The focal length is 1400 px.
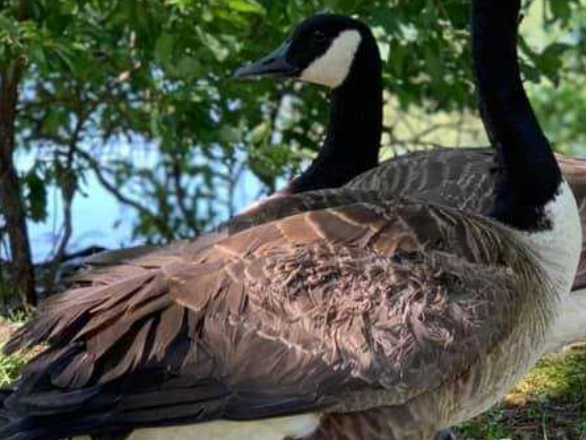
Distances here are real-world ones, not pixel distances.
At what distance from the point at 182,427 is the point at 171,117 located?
9.92 ft

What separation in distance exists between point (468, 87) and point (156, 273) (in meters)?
3.75

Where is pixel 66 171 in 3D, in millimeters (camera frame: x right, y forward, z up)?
(-1190, 7495, 253)

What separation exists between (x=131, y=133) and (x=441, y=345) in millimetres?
4223

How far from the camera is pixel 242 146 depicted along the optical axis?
6421 mm

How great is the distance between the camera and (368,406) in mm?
3480

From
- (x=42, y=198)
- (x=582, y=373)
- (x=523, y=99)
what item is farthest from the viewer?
(x=42, y=198)

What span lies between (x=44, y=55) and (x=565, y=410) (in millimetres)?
2473

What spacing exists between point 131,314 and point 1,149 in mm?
3748

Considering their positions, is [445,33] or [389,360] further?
[445,33]

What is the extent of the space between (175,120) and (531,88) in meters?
6.12

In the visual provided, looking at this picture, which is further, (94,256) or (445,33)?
(445,33)

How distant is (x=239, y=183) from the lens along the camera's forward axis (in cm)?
892

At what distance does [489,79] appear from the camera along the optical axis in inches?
171

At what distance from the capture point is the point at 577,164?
5255mm

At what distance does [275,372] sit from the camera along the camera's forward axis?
11.2ft

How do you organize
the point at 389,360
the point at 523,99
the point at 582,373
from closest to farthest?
the point at 389,360 → the point at 523,99 → the point at 582,373

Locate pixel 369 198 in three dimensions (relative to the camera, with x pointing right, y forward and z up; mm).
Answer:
(223, 4089, 63)

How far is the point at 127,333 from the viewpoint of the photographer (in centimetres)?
346

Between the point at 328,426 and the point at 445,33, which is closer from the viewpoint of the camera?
the point at 328,426

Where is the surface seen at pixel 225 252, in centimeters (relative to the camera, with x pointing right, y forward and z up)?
(-17, 363, -8)

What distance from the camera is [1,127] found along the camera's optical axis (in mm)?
6980

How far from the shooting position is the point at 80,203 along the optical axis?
10.8 m
